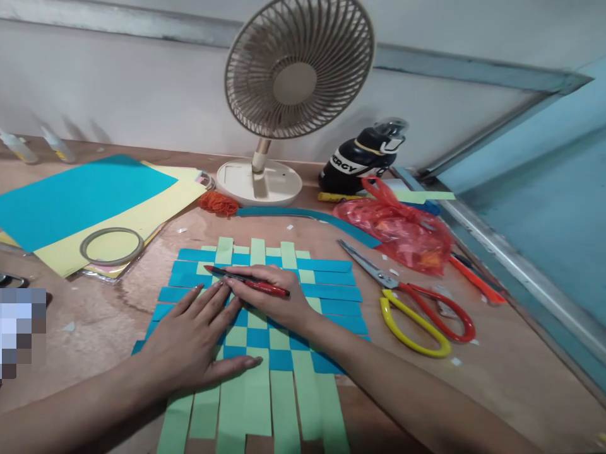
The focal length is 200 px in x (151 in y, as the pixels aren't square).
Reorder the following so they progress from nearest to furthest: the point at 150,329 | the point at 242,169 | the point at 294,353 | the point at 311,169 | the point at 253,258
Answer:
1. the point at 150,329
2. the point at 294,353
3. the point at 253,258
4. the point at 242,169
5. the point at 311,169

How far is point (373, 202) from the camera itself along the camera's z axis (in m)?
0.475

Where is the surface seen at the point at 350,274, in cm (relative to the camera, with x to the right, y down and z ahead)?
(7.2, 10.7, 38.6)

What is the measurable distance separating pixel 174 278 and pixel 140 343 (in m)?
0.107

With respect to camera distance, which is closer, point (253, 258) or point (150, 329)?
point (150, 329)

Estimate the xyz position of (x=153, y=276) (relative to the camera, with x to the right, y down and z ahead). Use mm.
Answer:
(-219, 100, 245)

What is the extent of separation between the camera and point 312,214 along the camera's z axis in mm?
453

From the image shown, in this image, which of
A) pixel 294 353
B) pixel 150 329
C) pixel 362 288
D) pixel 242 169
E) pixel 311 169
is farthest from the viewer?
pixel 311 169

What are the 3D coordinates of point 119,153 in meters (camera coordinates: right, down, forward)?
(-0.445, -0.247, 0.372)

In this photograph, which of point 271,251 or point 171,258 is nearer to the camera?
point 171,258

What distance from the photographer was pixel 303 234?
410mm

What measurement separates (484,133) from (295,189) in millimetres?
484

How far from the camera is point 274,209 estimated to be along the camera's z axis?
0.415 meters

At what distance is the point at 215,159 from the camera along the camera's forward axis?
1.547 feet

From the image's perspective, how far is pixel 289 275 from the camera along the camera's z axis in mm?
256

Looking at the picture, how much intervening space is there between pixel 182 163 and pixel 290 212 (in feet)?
1.042

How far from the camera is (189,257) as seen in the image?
286 mm

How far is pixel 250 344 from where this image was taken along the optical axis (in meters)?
0.251

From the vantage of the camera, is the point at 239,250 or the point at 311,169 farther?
the point at 311,169

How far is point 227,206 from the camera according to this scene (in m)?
0.359

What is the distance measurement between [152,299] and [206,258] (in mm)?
109

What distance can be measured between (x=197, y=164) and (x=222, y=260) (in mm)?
339

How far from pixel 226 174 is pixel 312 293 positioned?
341 mm
